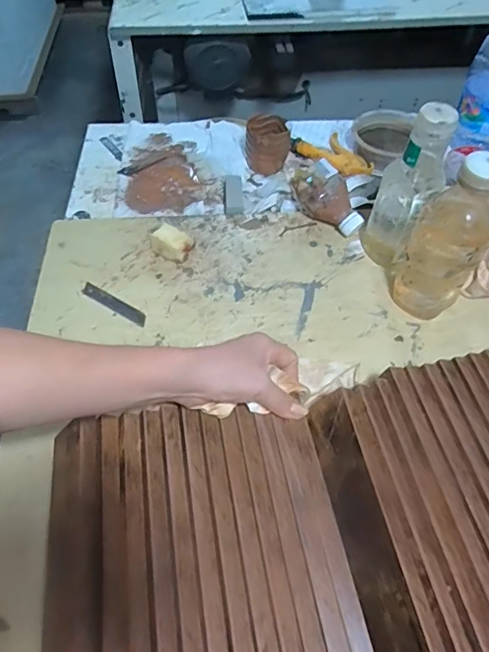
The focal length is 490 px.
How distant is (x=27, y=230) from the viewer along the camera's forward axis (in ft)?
6.75

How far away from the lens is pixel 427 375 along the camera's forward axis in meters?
0.49

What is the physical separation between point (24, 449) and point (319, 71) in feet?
4.88

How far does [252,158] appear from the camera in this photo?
75.2 cm

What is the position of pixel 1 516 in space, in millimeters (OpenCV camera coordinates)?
(-224, 174, 452)

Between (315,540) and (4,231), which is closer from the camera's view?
(315,540)

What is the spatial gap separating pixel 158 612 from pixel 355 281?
1.402 ft

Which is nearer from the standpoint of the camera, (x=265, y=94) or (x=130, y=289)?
(x=130, y=289)

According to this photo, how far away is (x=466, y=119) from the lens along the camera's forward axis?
0.77 meters

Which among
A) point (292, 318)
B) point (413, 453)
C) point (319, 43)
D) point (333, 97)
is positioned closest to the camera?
point (413, 453)

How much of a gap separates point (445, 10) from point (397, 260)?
2.904 feet

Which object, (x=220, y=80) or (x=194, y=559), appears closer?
(x=194, y=559)

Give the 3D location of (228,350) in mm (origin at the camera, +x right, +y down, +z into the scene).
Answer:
(-15, 21, 429)

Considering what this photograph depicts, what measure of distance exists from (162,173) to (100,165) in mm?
105

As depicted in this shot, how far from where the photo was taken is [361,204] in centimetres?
70.4

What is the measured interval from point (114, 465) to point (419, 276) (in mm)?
373

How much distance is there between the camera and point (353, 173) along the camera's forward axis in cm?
75.3

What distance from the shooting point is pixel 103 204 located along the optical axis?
72.6cm

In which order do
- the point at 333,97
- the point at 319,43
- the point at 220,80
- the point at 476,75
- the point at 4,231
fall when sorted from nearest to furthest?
the point at 476,75 → the point at 220,80 → the point at 319,43 → the point at 333,97 → the point at 4,231

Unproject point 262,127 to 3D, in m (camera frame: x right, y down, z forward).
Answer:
(0.028, -0.309, 0.749)

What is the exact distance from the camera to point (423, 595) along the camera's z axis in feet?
1.25

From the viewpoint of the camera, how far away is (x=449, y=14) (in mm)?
1110

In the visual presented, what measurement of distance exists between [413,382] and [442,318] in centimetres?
15.9
